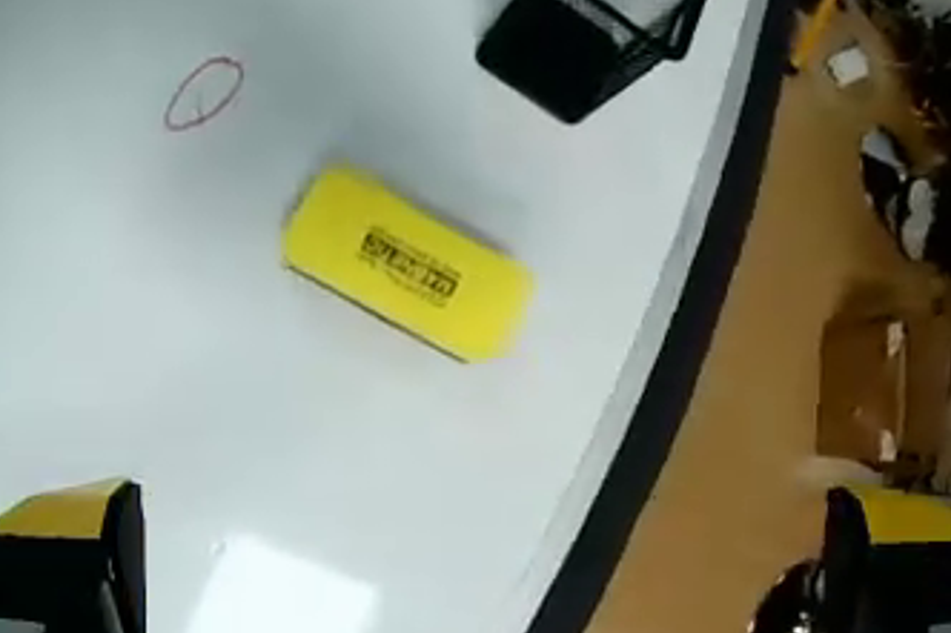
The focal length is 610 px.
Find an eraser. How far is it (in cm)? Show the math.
Location: (405, 264)
Opposite edges: (296, 203), (519, 326)
Size in pixels = sqrt((519 - 296)**2 + (326 - 203)**2) = 255 px
True size ~ 11.5 cm
Distance from the camera = focal length * true size / size in pixels = 610 * 11.5 / 255 = 27.5 cm
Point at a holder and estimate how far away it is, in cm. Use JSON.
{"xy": [591, 1], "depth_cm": 24.0}
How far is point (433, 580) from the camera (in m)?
0.261
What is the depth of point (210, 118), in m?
0.271
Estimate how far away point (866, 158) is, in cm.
165.5
